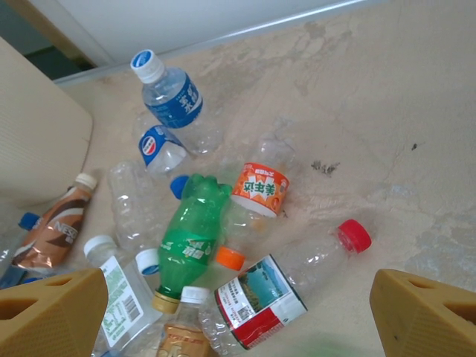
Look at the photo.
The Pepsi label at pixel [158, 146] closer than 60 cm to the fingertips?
Yep.
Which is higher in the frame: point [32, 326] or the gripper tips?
The gripper tips.
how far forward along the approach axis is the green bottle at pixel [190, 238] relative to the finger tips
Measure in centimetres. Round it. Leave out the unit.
19
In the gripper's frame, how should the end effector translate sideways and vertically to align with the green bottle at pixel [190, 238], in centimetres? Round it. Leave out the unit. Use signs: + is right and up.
[-5, -13]
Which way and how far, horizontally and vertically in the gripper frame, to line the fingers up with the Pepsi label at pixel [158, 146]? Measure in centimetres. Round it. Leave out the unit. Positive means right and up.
[-11, -7]
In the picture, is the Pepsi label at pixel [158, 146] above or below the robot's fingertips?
Above.
